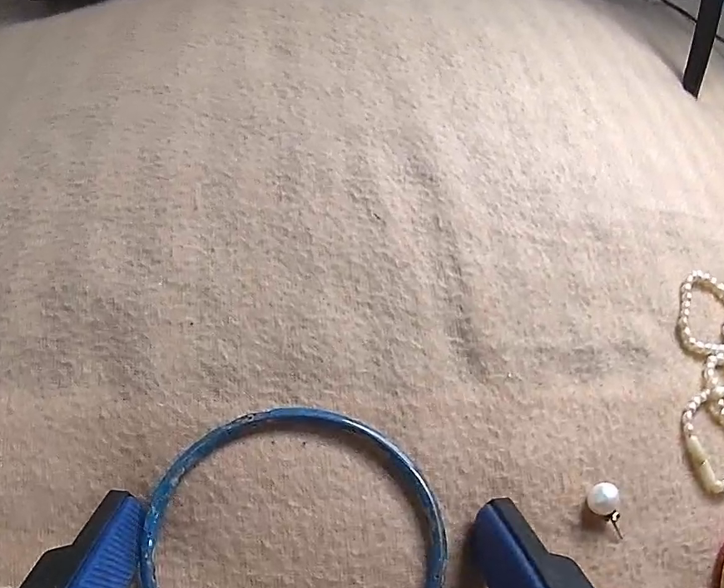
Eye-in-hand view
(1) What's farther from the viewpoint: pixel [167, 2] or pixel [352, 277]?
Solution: pixel [167, 2]
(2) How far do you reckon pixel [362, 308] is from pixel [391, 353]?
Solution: 0.014 meters
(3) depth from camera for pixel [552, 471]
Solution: 0.124 meters
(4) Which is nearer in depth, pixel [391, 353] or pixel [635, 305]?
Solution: pixel [391, 353]
